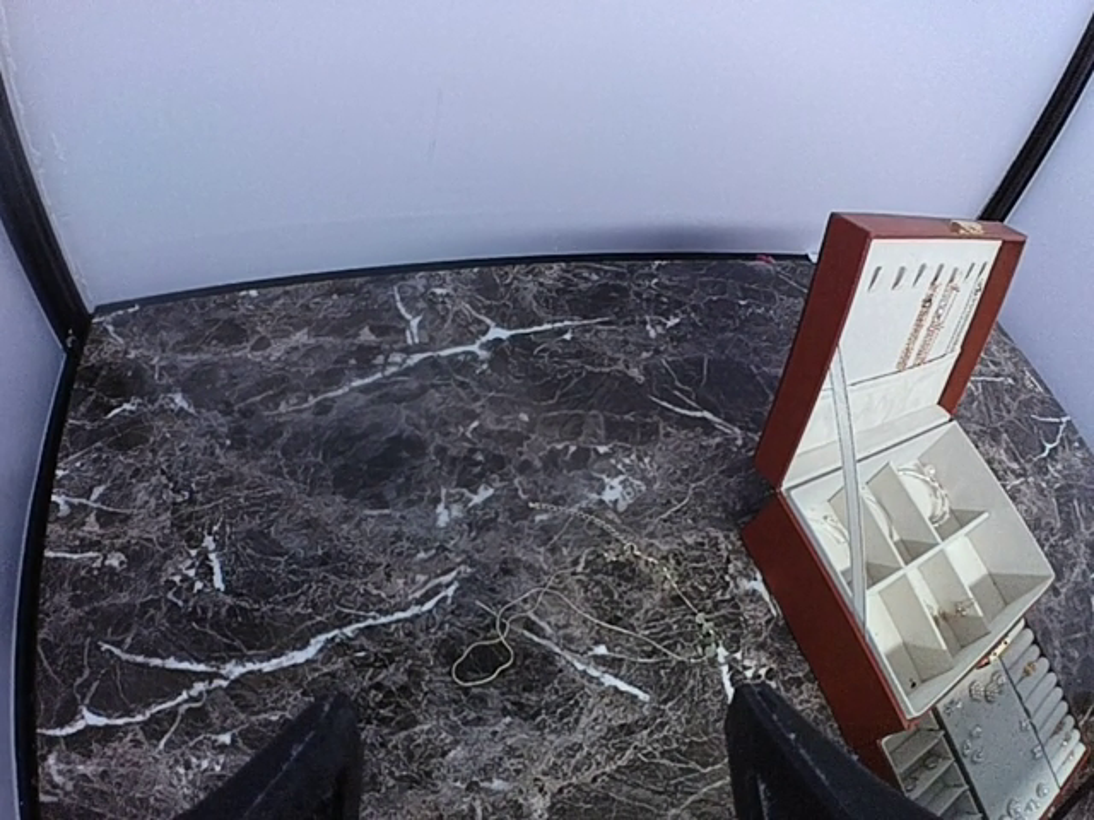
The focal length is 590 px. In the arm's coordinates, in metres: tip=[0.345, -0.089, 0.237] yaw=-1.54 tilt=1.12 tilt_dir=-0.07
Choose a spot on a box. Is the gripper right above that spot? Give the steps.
Box: at (910, 289)
Where the gripper would land: (466, 787)
Gap right in the picture: about 0.250 m
Gap up in the picture: about 0.240 m
Picture right, in the arm's axes = (cos(yaw), sin(yaw)) = (cos(-1.54), sin(-1.54)) = (0.031, -1.000)
Picture up, in the arm's axes = (-sin(yaw), cos(yaw)) = (1.000, 0.031)
Move = gap right * picture right + gap up * picture up = 0.250 * (0.031, -1.000) + 0.240 * (1.000, 0.031) = (0.248, -0.243) m
New position = tip + move = (0.345, -0.089) + (0.248, -0.243) = (0.593, -0.332) m
Distance to move = sqrt(0.248^2 + (-0.243)^2) = 0.347 m
Lined up (within 0.02 m)? 0.347 >= 0.02, so no
